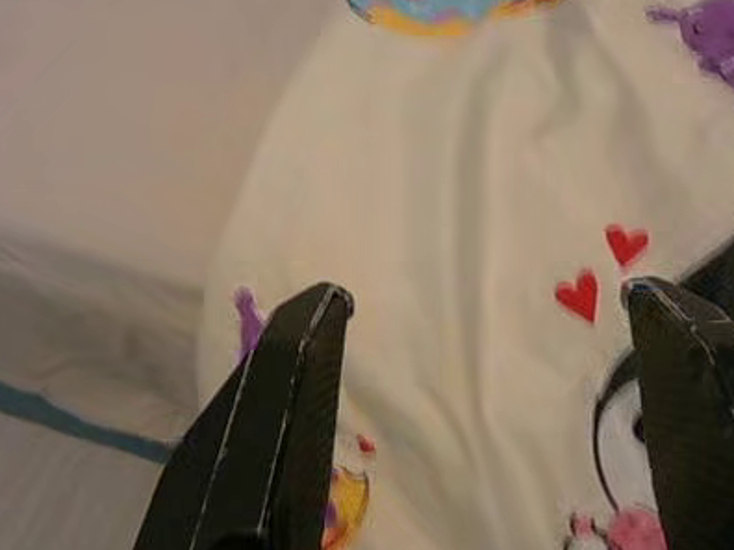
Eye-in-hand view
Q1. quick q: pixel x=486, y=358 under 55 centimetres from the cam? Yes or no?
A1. yes

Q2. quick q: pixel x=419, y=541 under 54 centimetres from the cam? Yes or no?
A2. yes

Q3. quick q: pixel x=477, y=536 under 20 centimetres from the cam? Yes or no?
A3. no

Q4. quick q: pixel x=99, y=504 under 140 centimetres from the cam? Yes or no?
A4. yes

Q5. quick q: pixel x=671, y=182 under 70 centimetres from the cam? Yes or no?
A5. yes

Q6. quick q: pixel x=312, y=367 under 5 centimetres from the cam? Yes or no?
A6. no

